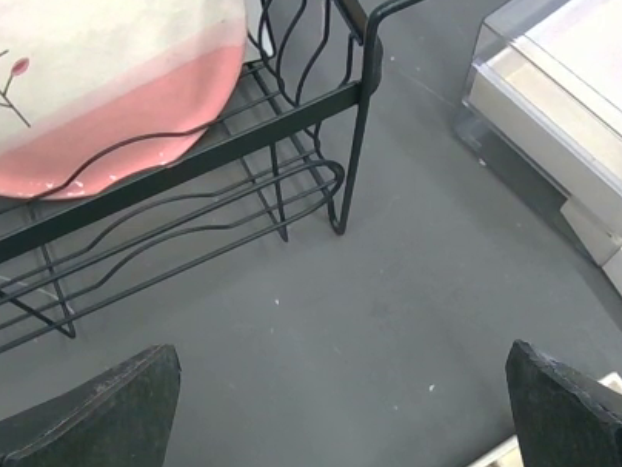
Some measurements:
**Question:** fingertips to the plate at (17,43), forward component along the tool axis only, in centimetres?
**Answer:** 21.6

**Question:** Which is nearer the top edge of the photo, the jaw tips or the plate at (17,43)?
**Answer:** the plate at (17,43)

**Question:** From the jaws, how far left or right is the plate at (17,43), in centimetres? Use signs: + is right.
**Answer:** -17.1

